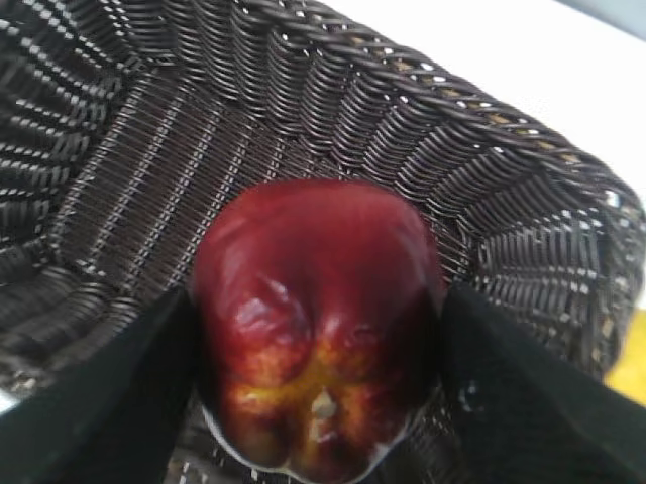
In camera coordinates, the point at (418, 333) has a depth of 103 mm.
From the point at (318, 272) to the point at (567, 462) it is 50 mm.
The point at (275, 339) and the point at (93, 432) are 33 mm apart.
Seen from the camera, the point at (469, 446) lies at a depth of 97 mm.
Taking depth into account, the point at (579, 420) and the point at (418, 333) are 39 mm apart.
